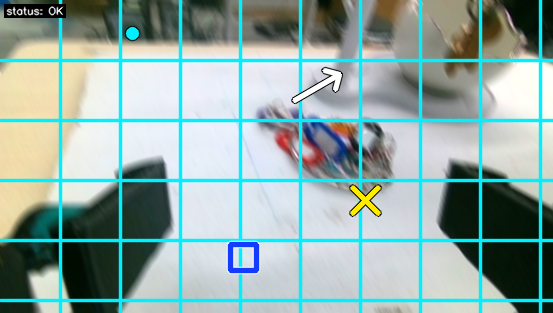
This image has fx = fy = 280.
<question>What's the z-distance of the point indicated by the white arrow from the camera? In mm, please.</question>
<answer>313 mm</answer>
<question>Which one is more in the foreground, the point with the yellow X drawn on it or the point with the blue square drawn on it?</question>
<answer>The point with the blue square drawn on it</answer>
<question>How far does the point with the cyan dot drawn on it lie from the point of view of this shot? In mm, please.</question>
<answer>1284 mm</answer>
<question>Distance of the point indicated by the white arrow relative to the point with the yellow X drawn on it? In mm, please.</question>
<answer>157 mm</answer>
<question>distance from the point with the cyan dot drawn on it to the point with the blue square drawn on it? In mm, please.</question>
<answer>1429 mm</answer>
